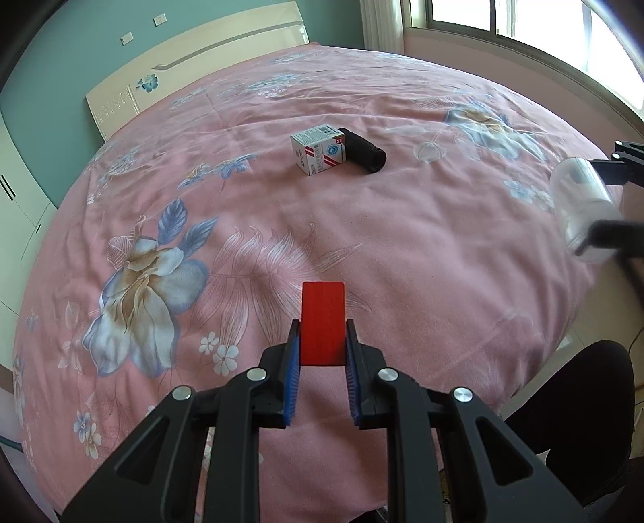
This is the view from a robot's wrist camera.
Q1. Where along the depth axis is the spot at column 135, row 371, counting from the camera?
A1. Roughly 6.8 inches.

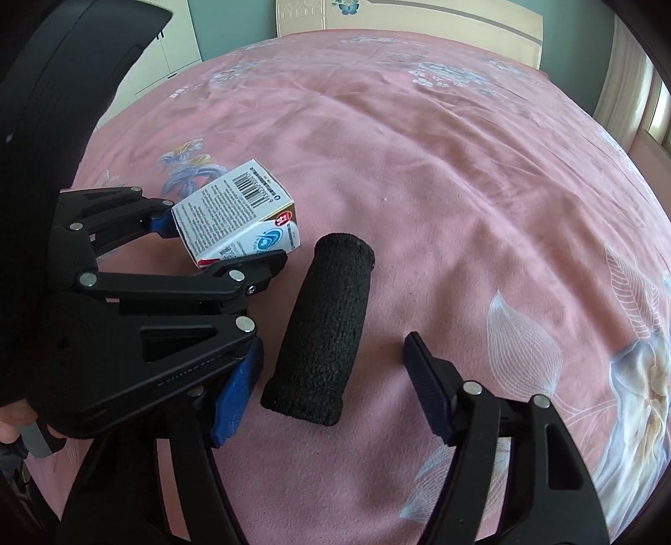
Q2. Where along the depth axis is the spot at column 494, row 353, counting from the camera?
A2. Roughly 4.1 inches.

